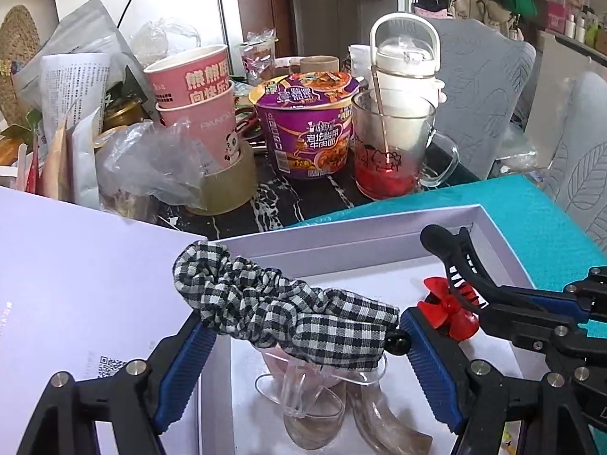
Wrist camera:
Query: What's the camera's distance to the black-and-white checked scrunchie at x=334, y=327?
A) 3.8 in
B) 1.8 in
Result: A)
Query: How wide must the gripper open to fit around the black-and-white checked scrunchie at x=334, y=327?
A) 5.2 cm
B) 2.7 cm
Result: B)
